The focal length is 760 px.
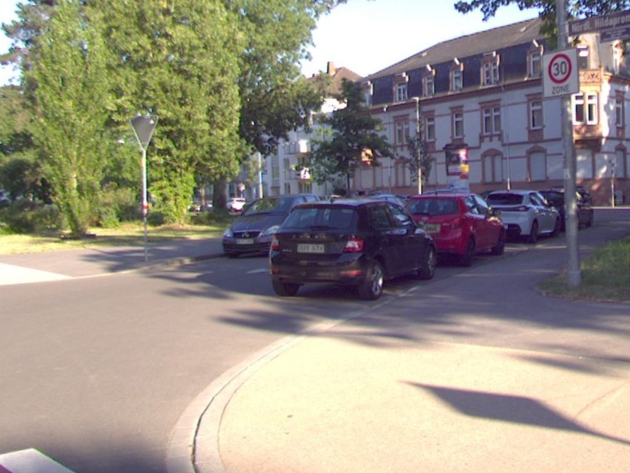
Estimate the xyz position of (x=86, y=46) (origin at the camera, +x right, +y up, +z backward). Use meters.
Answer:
(-7.81, 6.47, -27.82)

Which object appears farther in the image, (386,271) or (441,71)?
(441,71)

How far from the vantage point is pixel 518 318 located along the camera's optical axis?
784cm

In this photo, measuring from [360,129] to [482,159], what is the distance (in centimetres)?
2040

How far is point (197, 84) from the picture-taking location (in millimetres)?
32453

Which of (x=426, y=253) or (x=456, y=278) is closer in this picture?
(x=456, y=278)

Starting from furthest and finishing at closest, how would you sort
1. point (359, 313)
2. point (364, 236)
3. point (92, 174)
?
point (92, 174) → point (364, 236) → point (359, 313)

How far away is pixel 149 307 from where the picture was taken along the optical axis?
10932mm

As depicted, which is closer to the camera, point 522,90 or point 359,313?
point 359,313

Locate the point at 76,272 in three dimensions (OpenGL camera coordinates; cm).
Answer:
(-518, -74, -1797)

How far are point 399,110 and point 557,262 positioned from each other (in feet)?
185

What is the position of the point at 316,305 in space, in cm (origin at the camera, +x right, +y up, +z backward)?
(6, -94, -1073)

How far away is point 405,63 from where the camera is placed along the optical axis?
72014 mm

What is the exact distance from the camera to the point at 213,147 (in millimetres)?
33007

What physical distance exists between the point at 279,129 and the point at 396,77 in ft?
64.4

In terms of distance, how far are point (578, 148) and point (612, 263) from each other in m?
43.5

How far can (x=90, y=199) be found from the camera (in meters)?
28.2

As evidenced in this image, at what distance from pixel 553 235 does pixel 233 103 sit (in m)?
17.0

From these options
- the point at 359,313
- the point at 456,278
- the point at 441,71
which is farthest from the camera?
the point at 441,71

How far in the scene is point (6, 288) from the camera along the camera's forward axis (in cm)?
1451

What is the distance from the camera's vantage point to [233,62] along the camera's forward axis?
3441 cm

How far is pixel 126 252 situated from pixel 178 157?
39.6ft

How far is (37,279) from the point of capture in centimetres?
1682
